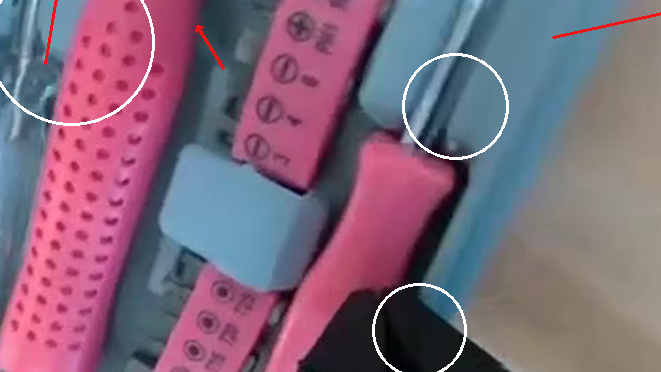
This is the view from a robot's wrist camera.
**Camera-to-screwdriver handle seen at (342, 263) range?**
Approx. 10.4 centimeters.

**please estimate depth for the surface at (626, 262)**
Approx. 11.7 centimeters.

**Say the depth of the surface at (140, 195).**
Approx. 11.7 centimeters.

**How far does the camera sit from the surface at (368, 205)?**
Approx. 10.1 centimeters.

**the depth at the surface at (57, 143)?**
Approx. 11.3 centimeters.

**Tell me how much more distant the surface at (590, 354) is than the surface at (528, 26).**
Approx. 2.7 centimeters.

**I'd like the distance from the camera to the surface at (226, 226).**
Approx. 10.9 centimeters.

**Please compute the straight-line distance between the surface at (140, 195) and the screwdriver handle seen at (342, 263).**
Approx. 4.3 centimeters.

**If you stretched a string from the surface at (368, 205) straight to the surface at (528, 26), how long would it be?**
Approx. 3.7 centimeters.

